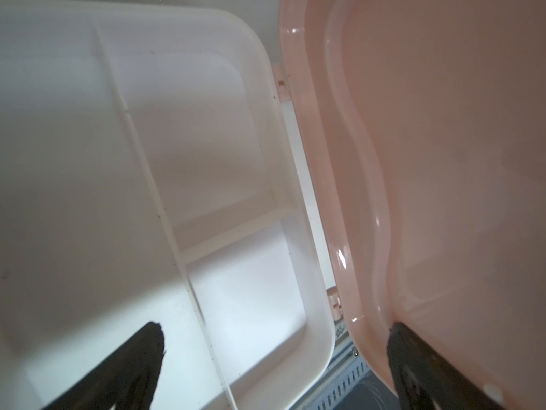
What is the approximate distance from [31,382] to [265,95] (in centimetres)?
16.9

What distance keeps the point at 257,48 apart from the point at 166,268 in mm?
123

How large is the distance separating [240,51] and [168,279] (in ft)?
0.41

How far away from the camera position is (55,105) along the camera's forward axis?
9.6 cm

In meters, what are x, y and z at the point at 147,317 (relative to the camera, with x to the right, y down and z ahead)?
(-0.068, 0.057, 0.125)

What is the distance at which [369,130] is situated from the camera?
0.12 meters

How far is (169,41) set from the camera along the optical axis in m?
0.11

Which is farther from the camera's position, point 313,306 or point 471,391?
point 313,306

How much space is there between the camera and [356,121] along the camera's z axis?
0.13 m

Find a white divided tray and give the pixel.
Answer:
(215,141)

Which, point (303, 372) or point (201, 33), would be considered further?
point (303, 372)

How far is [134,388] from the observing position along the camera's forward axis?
80mm

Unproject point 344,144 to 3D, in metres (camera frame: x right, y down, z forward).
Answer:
(0.042, -0.033, 0.132)

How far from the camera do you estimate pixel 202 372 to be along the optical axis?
14.2 cm

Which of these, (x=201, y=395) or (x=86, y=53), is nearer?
(x=86, y=53)

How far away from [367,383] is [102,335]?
1.373 ft

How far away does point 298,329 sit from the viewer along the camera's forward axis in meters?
0.17

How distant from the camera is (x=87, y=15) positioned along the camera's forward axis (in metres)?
0.09
